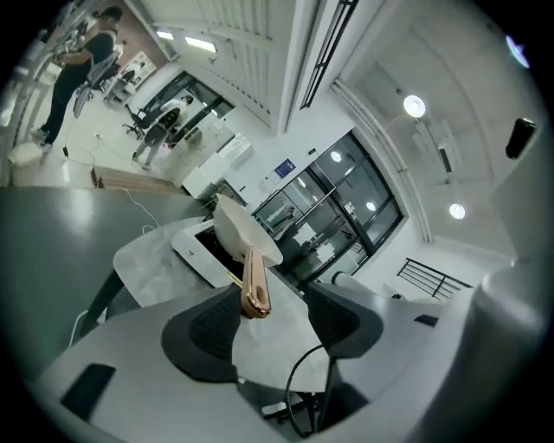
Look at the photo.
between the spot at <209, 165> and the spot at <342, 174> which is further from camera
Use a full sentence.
Of the spot at <209, 165> and the spot at <342, 174>, the one with the larger depth is the spot at <342, 174>.
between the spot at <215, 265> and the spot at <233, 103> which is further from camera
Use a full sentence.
Of the spot at <215, 265> and the spot at <233, 103>, the one with the larger depth is the spot at <233, 103>.
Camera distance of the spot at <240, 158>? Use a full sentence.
The distance from the camera to the spot at <240, 158> is 2.45 m.
